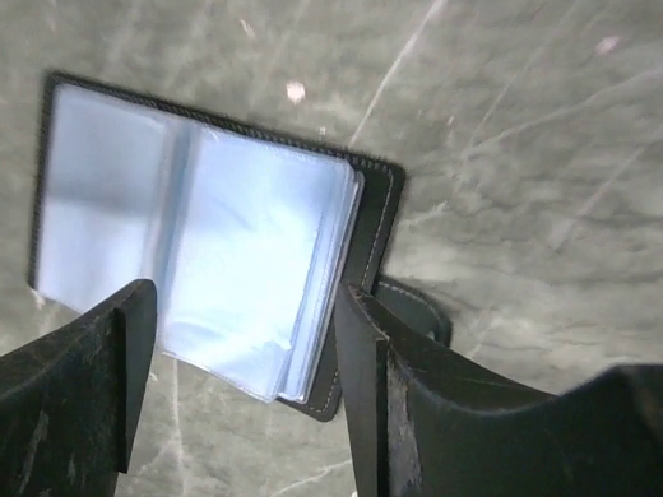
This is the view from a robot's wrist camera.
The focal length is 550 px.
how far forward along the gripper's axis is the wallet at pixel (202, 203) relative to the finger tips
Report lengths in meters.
0.065 m
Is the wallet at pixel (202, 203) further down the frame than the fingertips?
nope
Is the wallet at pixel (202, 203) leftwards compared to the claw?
yep
